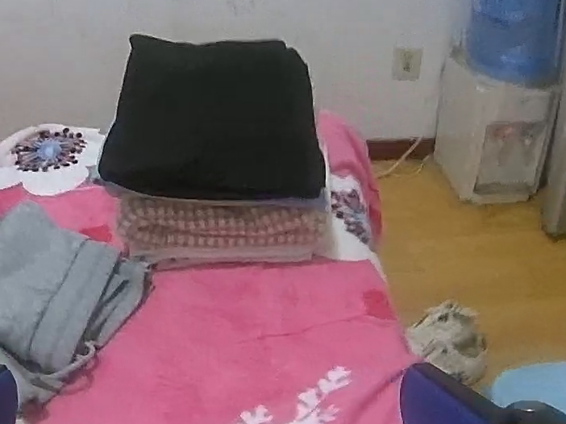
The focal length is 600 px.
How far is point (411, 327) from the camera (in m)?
1.166
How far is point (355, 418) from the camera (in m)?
0.516
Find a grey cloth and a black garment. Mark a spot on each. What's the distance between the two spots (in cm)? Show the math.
Grey cloth: at (35, 293), depth ≈ 66.2 cm
Black garment: at (214, 122), depth ≈ 70.3 cm
Gap in the image plane ≈ 28.5 cm
Depth gap = 70.3 - 66.2 = 4.1 cm
Distance = √(gap in the image plane² + depth gap²) = √(28.5² + 4.1²) = 28.8 cm
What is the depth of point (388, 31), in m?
1.537
